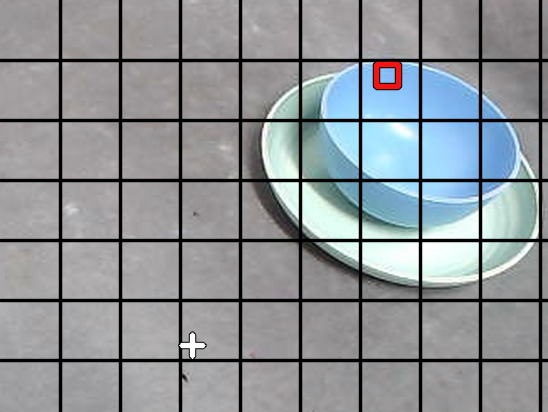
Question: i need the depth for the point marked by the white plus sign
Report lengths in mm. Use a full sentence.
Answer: The distance between the lens and the point marked by the white plus sign is 425 millimetres.

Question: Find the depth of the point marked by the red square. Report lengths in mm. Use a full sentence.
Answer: Measured from the camera, the point marked by the red square is 548 millimetres away.

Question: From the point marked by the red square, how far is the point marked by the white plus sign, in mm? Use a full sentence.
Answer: The vector from the point marked by the red square to the point marked by the white plus sign has a length of 244 millimetres.

